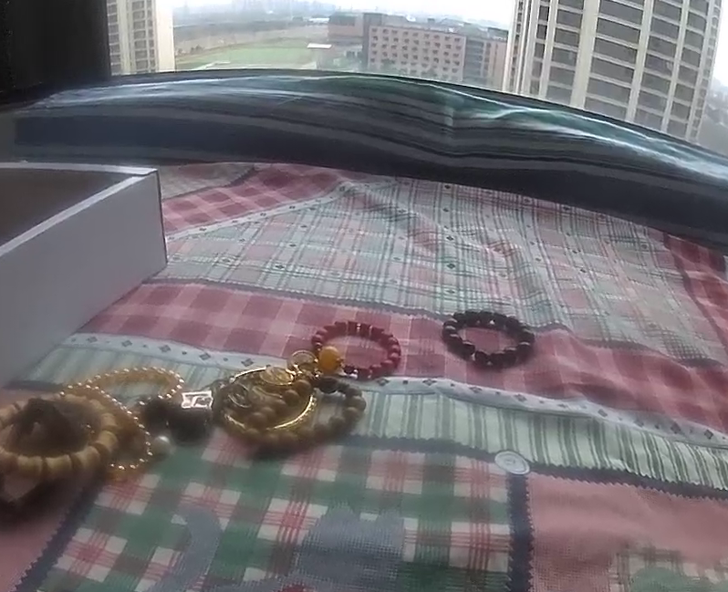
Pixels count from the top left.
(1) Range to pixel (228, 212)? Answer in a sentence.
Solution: Its depth is about 64.9 centimetres.
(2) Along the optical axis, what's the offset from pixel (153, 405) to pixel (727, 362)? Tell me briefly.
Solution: by 13.6 centimetres
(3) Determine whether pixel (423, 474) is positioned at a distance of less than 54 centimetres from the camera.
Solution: yes
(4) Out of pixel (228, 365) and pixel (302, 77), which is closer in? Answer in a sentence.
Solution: That's pixel (228, 365).
